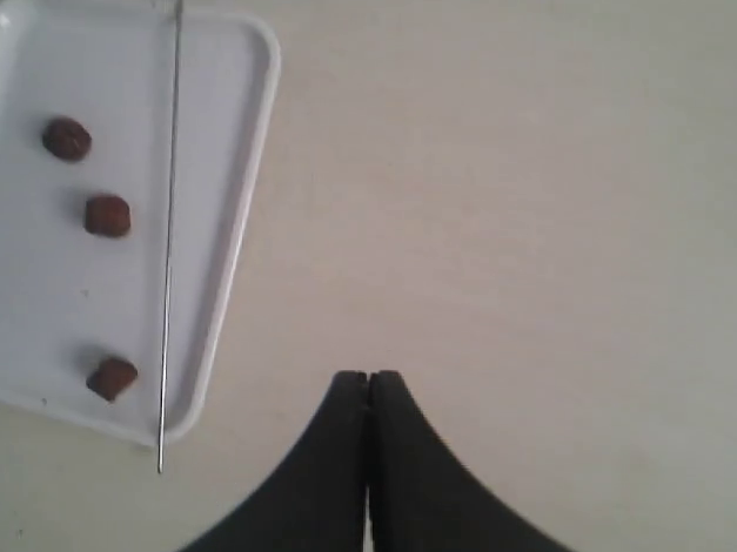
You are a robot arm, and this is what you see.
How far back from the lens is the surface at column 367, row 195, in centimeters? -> 31.3 cm
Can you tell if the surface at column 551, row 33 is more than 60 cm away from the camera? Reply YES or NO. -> NO
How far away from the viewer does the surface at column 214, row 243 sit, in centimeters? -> 32.6 cm
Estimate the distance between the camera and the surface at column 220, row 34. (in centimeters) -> 32.5 cm
